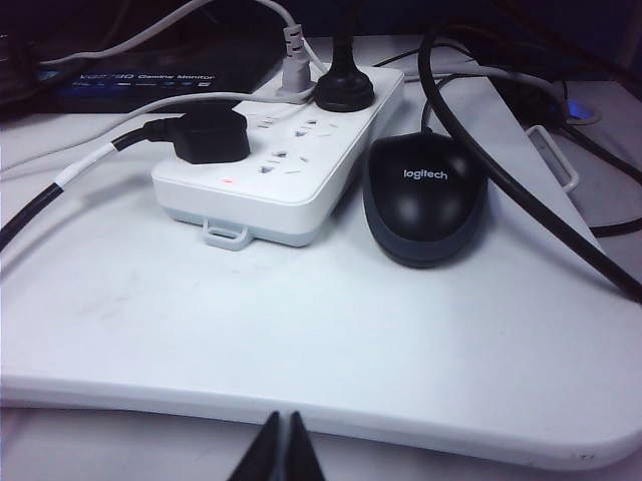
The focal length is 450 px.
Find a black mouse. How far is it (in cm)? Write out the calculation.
Pixel: (423, 200)
Edges: (363, 198), (485, 198)
Size in the image = 485 - 363 = 122 px
Physical size: about 5.5 cm
Depth = focal length * physical size / size in the image = 450 * 5.5 / 122 = 20.3 cm
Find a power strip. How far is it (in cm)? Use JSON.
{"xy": [286, 161], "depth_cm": 23.1}
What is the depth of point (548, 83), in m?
0.42
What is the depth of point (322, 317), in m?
0.18
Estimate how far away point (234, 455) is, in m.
0.17
